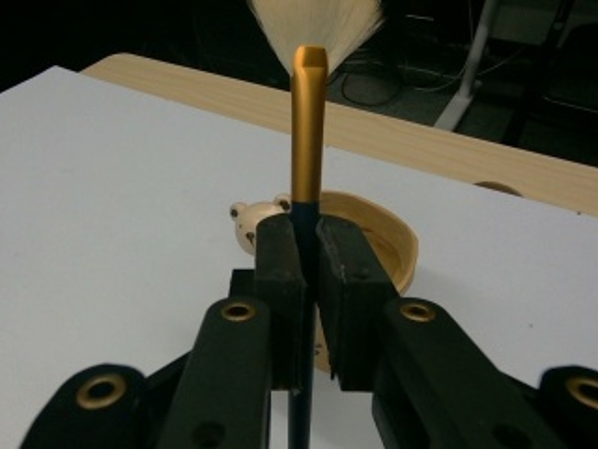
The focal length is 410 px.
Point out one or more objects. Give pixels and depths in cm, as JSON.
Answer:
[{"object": "brush", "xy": [309, 122], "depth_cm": 8.1}]

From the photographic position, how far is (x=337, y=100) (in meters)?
1.66

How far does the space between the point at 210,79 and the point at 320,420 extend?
17.15 inches

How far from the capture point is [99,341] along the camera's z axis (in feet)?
0.80

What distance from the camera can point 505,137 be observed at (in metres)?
1.03

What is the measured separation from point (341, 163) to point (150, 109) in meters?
0.22

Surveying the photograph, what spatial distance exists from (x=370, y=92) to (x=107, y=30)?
1.01 m

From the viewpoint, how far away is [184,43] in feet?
5.17

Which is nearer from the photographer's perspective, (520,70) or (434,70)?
(520,70)

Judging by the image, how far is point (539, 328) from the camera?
0.808 feet

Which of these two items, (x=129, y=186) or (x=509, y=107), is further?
(x=509, y=107)

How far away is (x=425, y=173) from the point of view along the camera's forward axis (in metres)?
0.34

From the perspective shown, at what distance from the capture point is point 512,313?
254 millimetres

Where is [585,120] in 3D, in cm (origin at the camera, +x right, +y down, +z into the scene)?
(57.6, -20.9, 85.6)

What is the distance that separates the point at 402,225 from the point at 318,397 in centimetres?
10.2

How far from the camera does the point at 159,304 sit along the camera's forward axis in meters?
0.26

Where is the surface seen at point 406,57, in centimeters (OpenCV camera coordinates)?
(48.5, -76.2, 188.1)

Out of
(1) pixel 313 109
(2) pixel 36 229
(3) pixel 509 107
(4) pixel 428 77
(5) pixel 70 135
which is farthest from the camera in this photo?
(4) pixel 428 77
